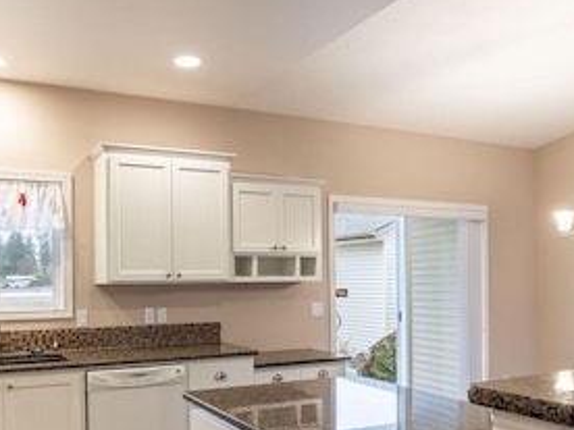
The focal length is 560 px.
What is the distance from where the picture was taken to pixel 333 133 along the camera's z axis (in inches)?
197

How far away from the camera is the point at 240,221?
164 inches

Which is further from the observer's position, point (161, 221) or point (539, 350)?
point (539, 350)

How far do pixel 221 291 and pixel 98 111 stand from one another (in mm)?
1590

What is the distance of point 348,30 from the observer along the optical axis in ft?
10.6

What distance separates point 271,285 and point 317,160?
1132 millimetres

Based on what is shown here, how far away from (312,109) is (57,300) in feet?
8.19

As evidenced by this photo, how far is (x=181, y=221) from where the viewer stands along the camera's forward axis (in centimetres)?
388

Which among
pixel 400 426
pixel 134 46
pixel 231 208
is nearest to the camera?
pixel 400 426

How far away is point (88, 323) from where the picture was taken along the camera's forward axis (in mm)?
3758

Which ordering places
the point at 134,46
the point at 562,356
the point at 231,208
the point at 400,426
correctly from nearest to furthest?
the point at 400,426
the point at 134,46
the point at 231,208
the point at 562,356

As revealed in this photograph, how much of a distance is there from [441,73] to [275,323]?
88.5 inches

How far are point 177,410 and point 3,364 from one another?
109cm

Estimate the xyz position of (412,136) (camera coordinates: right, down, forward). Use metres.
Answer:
(1.11, -0.68, 5.44)

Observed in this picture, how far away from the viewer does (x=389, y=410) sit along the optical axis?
77.2 inches

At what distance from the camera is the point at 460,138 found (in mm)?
5692

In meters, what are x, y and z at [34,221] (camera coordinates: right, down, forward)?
(-1.71, 0.05, 3.66)

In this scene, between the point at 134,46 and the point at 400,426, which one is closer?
the point at 400,426

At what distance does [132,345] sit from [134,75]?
1843mm

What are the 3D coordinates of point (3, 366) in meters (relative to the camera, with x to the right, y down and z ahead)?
(-1.62, 0.87, 2.99)

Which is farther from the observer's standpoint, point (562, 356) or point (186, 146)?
point (562, 356)

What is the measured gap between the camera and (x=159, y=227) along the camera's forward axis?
380 centimetres

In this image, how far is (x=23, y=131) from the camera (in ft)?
12.2
